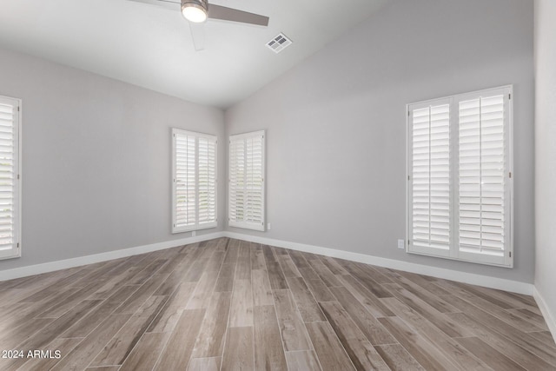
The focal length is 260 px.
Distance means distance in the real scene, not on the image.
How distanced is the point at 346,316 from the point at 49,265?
360 cm

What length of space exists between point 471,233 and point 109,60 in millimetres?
4922

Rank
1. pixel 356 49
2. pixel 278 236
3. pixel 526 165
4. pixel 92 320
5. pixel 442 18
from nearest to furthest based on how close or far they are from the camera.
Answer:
pixel 92 320
pixel 526 165
pixel 442 18
pixel 356 49
pixel 278 236

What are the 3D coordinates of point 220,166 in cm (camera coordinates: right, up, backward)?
(-121, 40, -547)

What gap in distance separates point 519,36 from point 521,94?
23.8 inches

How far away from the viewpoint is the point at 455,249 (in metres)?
2.97

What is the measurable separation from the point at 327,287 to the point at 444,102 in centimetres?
253

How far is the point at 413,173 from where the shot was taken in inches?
129

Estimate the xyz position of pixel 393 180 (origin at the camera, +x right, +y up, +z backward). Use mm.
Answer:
(1527, 69, -3473)

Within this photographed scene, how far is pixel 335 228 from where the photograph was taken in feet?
13.2

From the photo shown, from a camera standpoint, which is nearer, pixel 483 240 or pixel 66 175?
pixel 483 240

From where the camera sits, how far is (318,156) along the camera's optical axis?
4.24 metres

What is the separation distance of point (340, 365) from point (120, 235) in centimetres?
370

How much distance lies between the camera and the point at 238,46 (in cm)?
371

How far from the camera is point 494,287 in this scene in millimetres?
2773

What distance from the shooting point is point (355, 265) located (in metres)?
3.60

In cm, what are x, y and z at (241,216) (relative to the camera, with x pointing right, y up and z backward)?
(-72, -63, -525)

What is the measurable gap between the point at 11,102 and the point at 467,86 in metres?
5.23

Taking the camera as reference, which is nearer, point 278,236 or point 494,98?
point 494,98

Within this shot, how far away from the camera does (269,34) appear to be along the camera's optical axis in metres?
3.60

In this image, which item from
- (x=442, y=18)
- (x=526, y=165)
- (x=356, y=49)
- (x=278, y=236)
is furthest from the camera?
(x=278, y=236)

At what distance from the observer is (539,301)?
2.37 metres

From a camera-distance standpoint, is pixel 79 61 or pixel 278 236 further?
pixel 278 236
